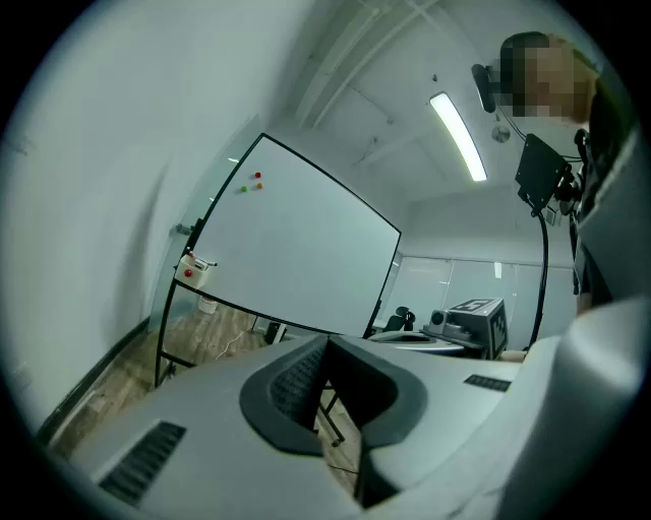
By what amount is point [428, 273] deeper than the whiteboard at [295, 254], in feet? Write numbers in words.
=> Six feet.
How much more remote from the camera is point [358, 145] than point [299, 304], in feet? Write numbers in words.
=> Six feet.
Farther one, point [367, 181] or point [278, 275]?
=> Point [367, 181].
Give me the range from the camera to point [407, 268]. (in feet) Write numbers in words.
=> Ten feet.
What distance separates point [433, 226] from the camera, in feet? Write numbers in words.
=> Ten feet.
